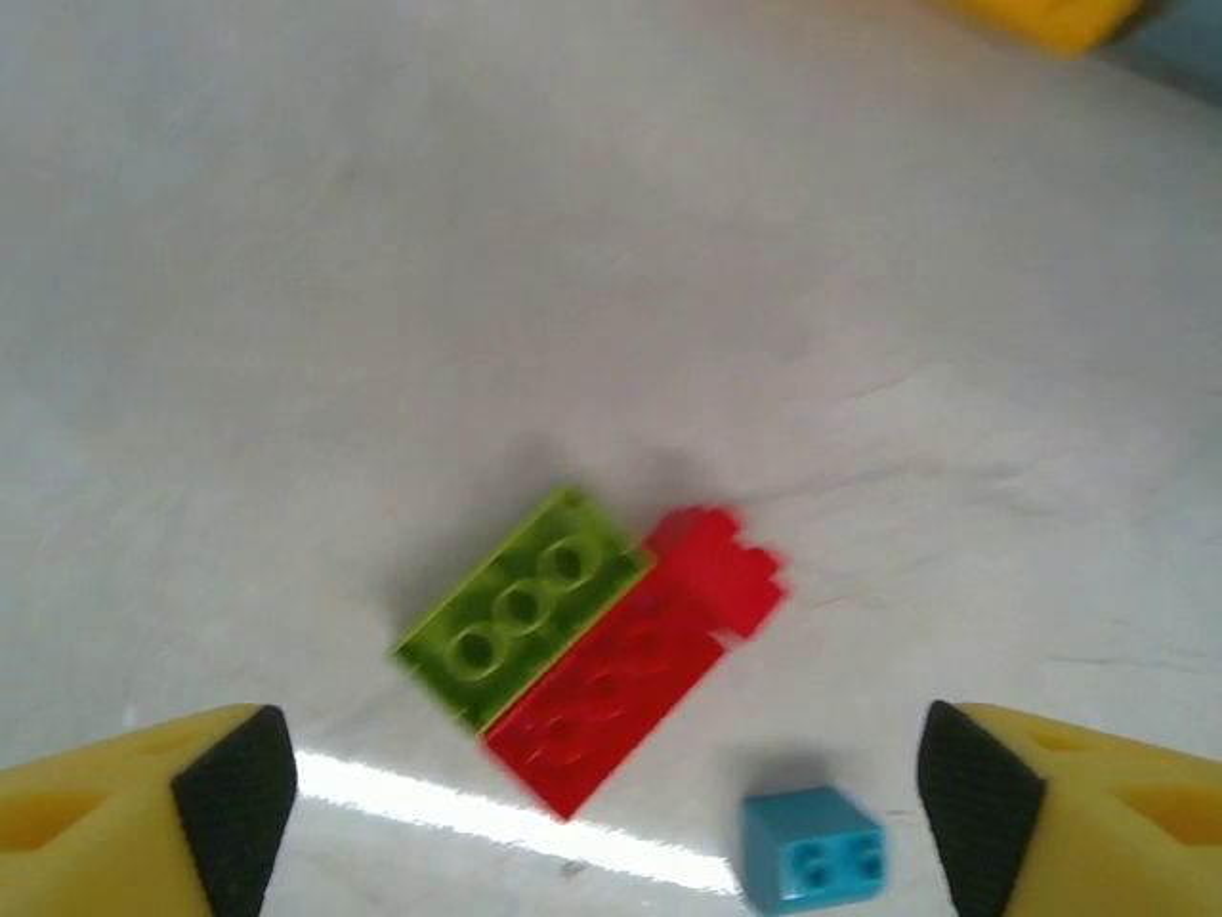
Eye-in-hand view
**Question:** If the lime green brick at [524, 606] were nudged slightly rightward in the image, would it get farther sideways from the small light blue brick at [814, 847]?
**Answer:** no

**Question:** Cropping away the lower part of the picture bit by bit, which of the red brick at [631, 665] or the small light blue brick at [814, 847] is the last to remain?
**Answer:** the red brick

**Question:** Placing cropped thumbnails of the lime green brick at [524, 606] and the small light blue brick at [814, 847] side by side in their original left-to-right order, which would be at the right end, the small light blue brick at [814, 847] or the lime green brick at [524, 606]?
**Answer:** the small light blue brick

